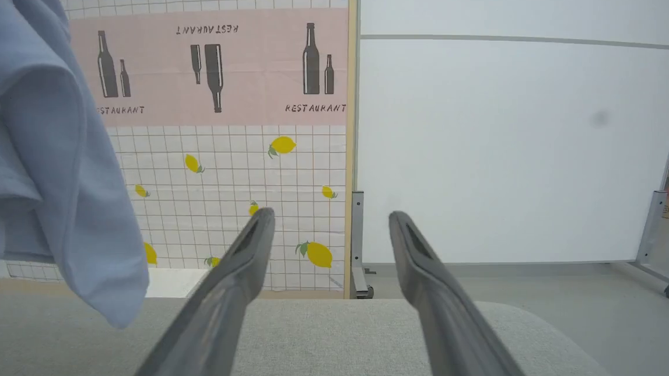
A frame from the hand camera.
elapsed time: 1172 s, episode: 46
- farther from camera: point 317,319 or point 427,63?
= point 427,63
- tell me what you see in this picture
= a gripper is held over a grey surface, with some light blue fabric on the left, a patterned sheet with lemons and bottles behind it, and a white panel on the right.
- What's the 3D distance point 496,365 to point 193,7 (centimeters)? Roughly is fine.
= 96
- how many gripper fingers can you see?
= there are two gripper fingers.
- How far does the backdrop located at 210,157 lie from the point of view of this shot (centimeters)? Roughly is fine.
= 85
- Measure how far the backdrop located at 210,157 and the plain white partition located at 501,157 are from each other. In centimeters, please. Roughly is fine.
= 99
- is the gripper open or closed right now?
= the gripper is open.
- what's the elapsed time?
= the elapsed time is 1172 s.
